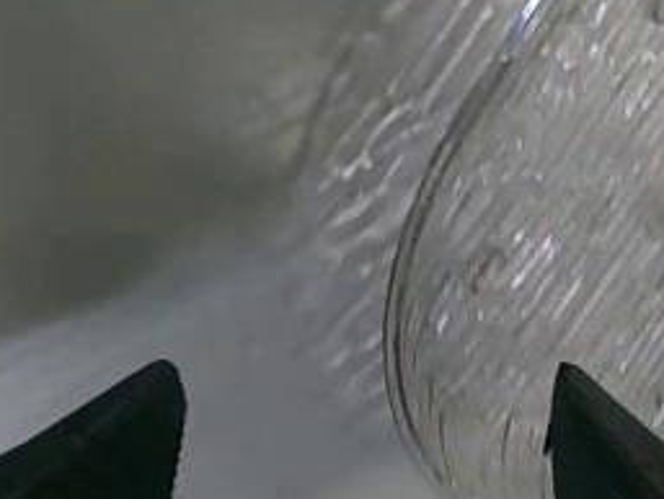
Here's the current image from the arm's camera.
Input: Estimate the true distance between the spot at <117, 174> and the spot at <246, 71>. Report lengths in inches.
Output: Around 1.0in.
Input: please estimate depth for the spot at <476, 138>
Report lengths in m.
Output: Around 0.184m.
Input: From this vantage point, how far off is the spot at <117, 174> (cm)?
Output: Around 15.9cm.
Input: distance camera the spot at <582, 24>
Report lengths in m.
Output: Around 0.185m.
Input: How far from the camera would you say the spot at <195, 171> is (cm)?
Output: Around 16.4cm.
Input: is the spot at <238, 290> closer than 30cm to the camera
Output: Yes.
